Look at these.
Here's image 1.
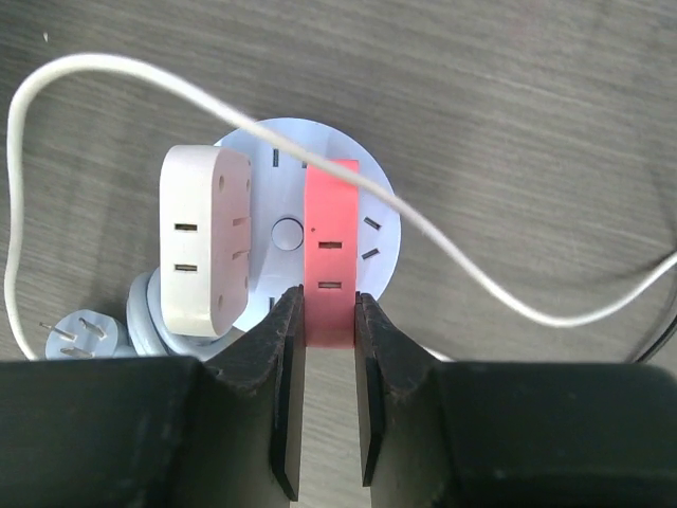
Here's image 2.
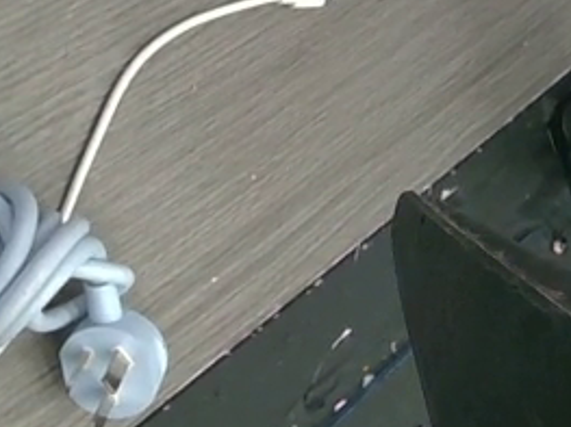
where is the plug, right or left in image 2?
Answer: left
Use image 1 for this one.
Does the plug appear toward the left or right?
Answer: left
